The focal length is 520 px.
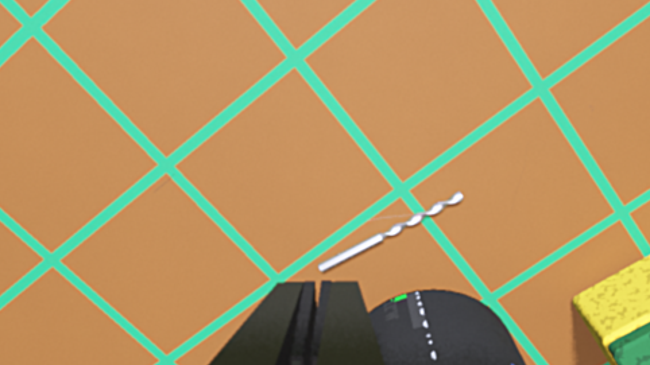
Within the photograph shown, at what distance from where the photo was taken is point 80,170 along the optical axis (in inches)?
6.98

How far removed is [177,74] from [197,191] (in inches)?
1.54

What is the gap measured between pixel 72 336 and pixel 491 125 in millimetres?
169

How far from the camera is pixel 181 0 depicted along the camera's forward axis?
0.159 meters

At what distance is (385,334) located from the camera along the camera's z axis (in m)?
0.170

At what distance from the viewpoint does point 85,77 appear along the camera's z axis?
0.548 feet

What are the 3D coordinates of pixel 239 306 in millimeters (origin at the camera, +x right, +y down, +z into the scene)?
(-31, 46, 193)

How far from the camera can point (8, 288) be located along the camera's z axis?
0.633ft

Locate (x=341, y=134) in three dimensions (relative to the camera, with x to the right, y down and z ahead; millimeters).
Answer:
(6, -16, 171)

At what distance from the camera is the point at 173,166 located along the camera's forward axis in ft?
0.577

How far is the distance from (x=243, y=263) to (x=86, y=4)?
0.313 feet

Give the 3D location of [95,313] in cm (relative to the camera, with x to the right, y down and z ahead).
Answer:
(-8.4, 4.8, 19.6)

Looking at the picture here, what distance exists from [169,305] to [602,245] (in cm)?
15.9

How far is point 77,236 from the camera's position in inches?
7.30

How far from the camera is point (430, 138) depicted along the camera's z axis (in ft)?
0.559

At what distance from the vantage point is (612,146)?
17.0cm
